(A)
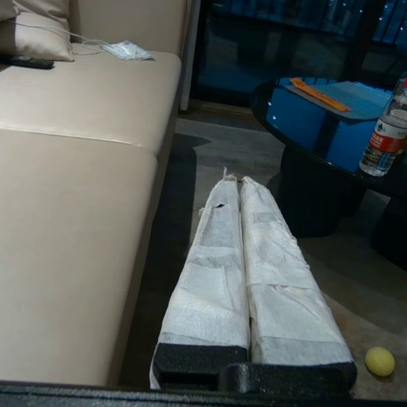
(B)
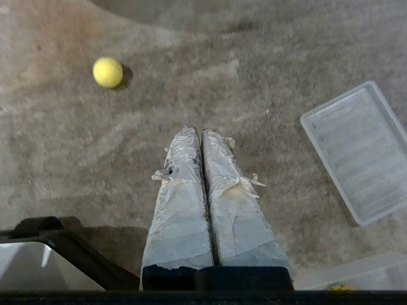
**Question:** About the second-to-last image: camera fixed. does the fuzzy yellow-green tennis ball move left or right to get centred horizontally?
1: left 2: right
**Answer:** 1

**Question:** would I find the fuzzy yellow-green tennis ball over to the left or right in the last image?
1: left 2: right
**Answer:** 1

